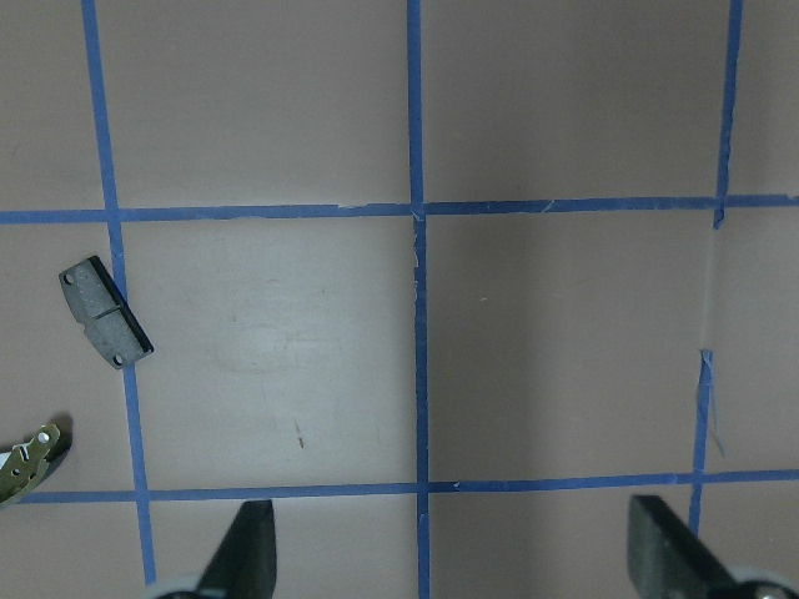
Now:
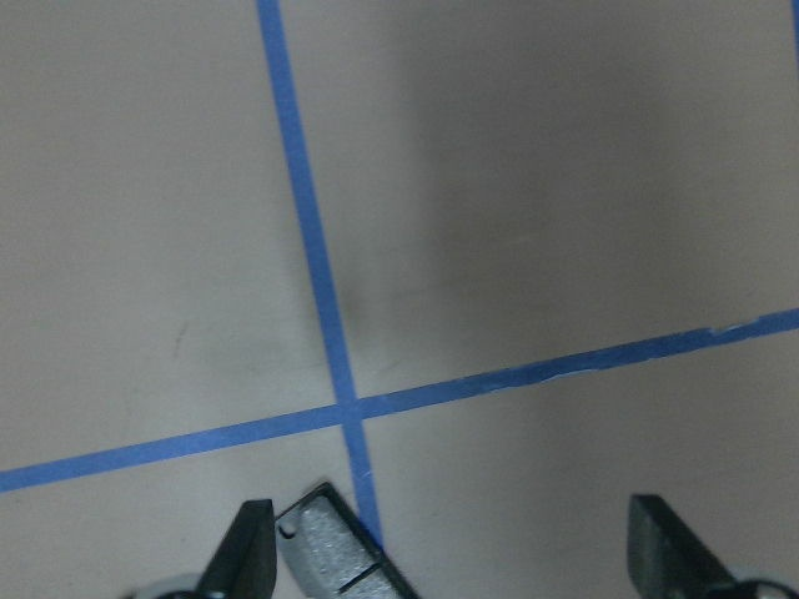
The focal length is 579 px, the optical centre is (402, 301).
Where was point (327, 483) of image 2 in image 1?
[96, 256]
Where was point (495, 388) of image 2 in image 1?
[203, 216]
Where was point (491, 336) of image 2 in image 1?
[204, 183]
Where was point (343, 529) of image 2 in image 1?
[99, 282]
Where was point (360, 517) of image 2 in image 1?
[114, 279]
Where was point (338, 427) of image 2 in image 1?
[105, 223]
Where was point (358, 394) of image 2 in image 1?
[120, 206]
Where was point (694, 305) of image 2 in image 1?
[331, 186]
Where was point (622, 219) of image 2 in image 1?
[291, 125]
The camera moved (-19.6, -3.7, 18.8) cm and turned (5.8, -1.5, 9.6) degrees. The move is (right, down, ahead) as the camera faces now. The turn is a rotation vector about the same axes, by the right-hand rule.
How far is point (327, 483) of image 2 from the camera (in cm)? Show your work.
Match in image 1: (96, 256)
Lens distortion: small
Corrected for the turn = (96, 256) rotated by (-5.8, 1.5, -9.6) degrees = (116, 364)
Disparity in x = 116 - 327 = -211 px
Pixels from centre = 116 - 402 = -286 px
Depth = (focal length × move right - pixels from centre × move ahead) / disparity = (579 × (-19.6) - (-286) × 18.8) / (-211) = (-11348.4 - (-5376.8)) / (-211) = -5971.6 / (-211) = 28.3 cm
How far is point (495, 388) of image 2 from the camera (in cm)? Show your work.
Match in image 1: (203, 216)
Lens distortion: small
Corrected for the turn = (203, 216) rotated by (-5.8, 1.5, -9.6) degrees = (215, 308)
Disparity in x = 215 - 495 = -280 px
Pixels from centre = 215 - 402 = -187 px
Depth = (focal length × move right - pixels from centre × move ahead) / disparity = (579 × (-19.6) - (-187) × 18.8) / (-280) = (-11348.4 - (-3515.6)) / (-280) = -7832.8 / (-280) = 28.0 cm
